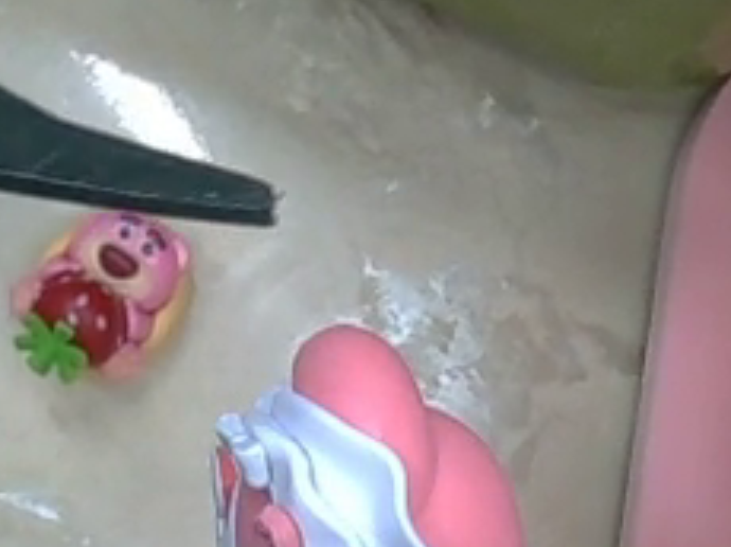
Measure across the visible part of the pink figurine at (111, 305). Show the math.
Physical size ≈ 4.7 cm
Endpoints: (54, 248), (155, 349)
Apparent size = √((155 - 54)² + (349 - 248)²) = 143 px
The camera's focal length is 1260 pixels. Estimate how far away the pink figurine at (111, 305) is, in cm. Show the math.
Depth = focal length × physical size / apparent size = 1260 × 4.7 / 143 = 41.4 cm
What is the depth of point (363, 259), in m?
0.462
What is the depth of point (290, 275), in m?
0.458
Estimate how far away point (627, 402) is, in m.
0.478
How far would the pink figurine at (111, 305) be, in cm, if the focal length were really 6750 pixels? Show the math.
Depth = focal length × physical size / apparent size = 6750 × 4.7 / 143 = 221.9 cm
